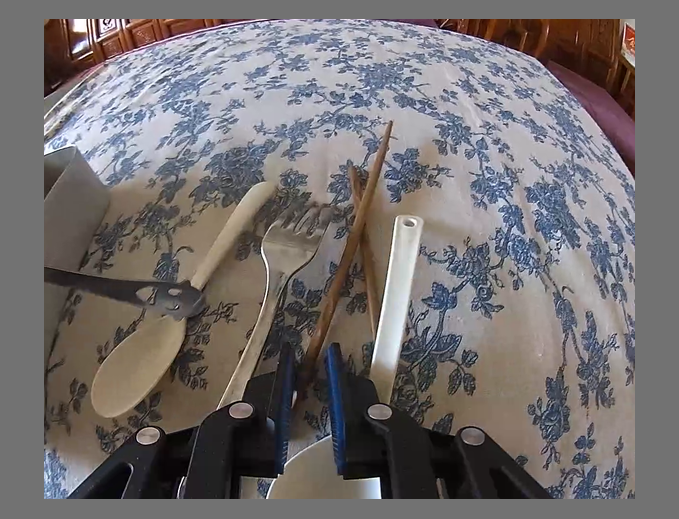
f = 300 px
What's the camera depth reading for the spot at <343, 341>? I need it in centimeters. 13.1 cm
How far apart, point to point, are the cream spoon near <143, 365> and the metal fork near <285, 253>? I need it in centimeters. 8.7 cm
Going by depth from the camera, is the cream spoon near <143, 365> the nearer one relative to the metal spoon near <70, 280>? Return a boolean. true
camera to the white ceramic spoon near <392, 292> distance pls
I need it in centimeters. 12.8 cm
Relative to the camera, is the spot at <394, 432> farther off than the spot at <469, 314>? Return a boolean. false
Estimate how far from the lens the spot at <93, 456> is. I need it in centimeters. 9.0 cm
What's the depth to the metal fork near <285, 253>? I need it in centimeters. 14.0 cm
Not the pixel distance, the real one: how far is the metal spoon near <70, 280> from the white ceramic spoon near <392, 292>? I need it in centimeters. 18.8 cm
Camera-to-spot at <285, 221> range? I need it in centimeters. 15.1 cm
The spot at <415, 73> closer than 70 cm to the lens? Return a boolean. true
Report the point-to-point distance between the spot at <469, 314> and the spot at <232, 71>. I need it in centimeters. 35.2 cm
